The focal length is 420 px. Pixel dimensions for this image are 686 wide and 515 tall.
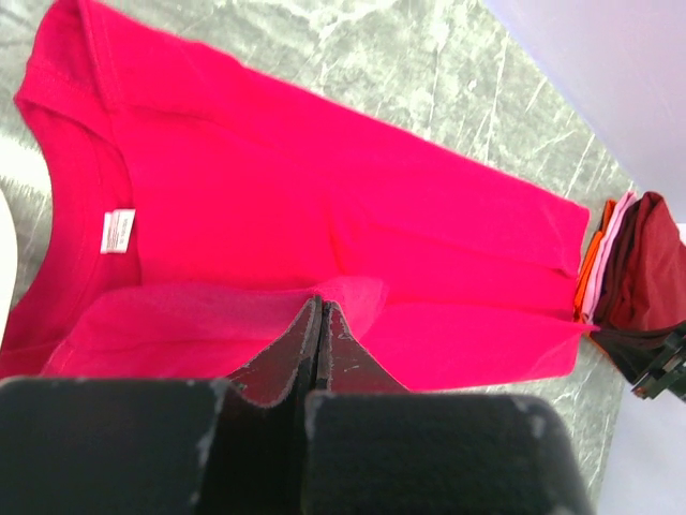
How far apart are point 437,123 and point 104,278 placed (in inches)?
13.34

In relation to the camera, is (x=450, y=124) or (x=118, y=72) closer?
(x=118, y=72)

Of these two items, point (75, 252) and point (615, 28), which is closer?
point (75, 252)

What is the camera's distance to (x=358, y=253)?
1.260 ft

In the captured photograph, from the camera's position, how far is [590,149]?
0.621 m

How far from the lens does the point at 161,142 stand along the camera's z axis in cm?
27.6

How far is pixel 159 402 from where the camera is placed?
0.107 feet

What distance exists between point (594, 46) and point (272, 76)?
393 millimetres

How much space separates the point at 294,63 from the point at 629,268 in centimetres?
53.6

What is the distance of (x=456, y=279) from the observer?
465 mm

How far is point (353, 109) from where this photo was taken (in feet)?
1.222

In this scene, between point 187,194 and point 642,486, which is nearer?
point 187,194

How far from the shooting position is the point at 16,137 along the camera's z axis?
240mm

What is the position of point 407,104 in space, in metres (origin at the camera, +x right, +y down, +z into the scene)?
(0.065, -0.152, 0.409)

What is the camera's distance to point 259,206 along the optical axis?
1.061 ft

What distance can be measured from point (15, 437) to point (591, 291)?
0.699 metres

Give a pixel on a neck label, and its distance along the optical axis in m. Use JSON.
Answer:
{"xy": [119, 230], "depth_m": 0.267}

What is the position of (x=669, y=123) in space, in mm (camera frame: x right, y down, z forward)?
(448, -186, 567)
